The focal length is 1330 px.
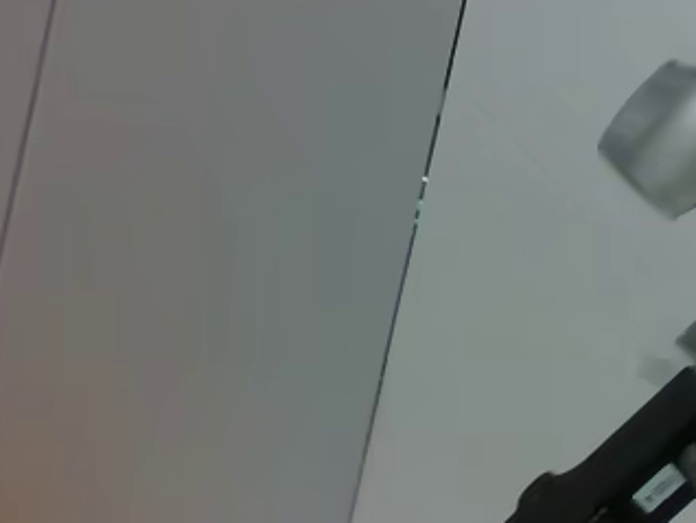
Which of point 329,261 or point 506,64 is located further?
point 506,64

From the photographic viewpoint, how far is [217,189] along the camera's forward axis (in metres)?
0.712

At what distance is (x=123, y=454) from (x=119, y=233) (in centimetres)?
11.7

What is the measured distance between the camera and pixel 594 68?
2.963 ft

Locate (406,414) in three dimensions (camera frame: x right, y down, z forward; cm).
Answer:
(4.0, 10.7, 92.5)

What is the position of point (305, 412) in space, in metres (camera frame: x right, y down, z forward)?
(-0.027, 0.096, 0.845)

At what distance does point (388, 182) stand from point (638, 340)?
0.643 ft

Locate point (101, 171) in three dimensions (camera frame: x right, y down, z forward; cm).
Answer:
(-11.3, -4.1, 62.8)

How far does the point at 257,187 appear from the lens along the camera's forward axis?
74.7 cm

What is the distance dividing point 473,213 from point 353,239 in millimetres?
107

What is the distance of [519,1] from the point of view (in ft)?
3.046

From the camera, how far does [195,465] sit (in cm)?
74.3

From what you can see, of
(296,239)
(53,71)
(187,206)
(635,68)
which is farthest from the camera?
(635,68)

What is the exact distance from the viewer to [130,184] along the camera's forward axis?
2.125 feet

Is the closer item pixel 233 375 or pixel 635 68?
pixel 233 375

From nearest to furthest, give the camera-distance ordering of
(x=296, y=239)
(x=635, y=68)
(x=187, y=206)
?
(x=187, y=206), (x=296, y=239), (x=635, y=68)

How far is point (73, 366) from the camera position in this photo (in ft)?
2.078

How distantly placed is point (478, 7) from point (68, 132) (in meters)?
0.416

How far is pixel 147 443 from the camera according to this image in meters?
0.699

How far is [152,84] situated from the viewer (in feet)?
2.131

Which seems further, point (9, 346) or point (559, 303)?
point (559, 303)

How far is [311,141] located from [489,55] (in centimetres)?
20.0

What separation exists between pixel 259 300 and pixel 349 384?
5.66 inches
